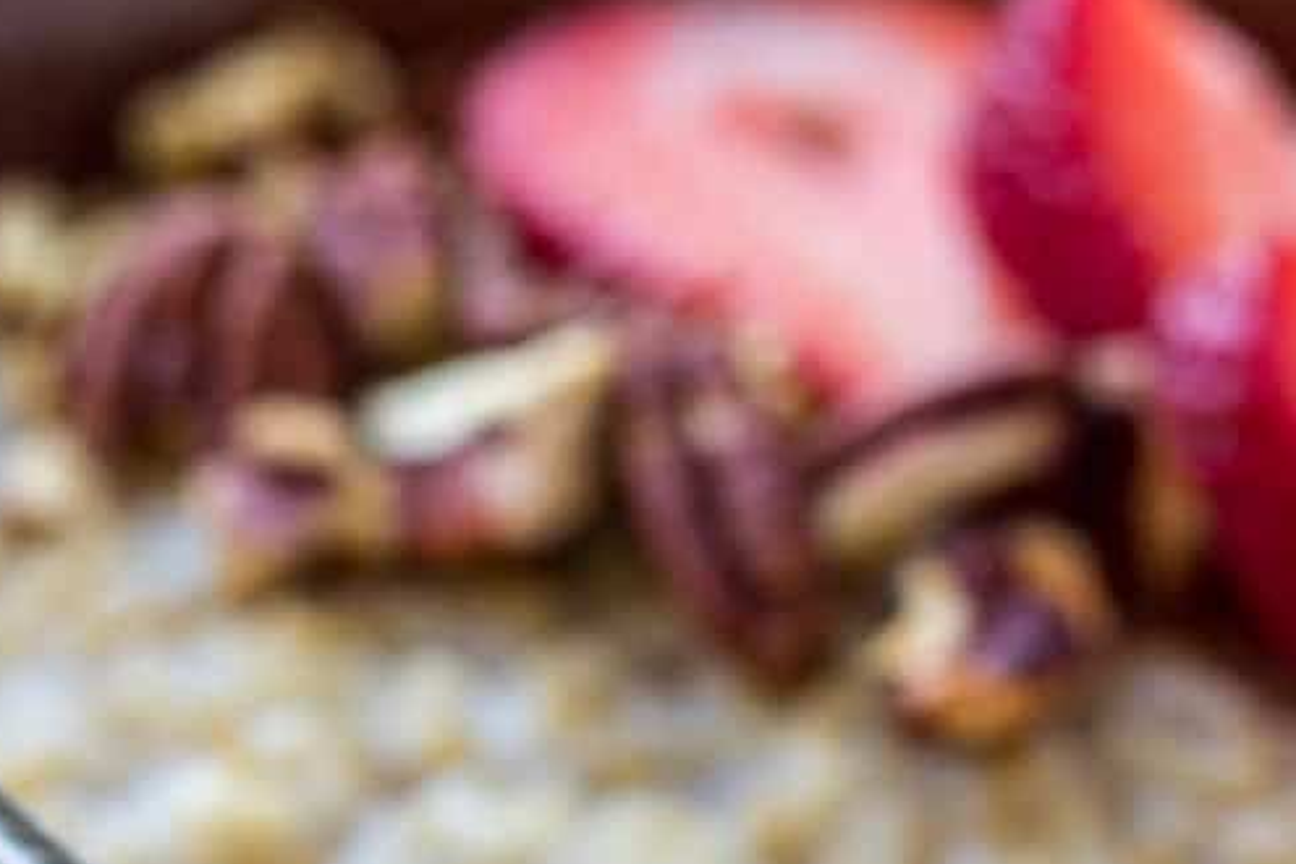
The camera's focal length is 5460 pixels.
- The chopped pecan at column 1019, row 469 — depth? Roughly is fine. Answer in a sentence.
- The chopped pecan at column 1019, row 469 has a depth from the camera of 0.39 meters.
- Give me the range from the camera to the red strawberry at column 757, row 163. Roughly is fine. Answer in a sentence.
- The red strawberry at column 757, row 163 lies at roughly 0.42 meters from the camera.
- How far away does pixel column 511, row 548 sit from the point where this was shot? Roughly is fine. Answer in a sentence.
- Relative to the camera, pixel column 511, row 548 sits at a depth of 0.39 meters.
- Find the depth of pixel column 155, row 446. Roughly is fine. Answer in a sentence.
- The camera is separated from pixel column 155, row 446 by 0.41 meters.
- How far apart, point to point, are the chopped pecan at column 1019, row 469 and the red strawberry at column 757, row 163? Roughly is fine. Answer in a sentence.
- Going straight from the chopped pecan at column 1019, row 469 to the red strawberry at column 757, row 163 covers 0.04 meters.
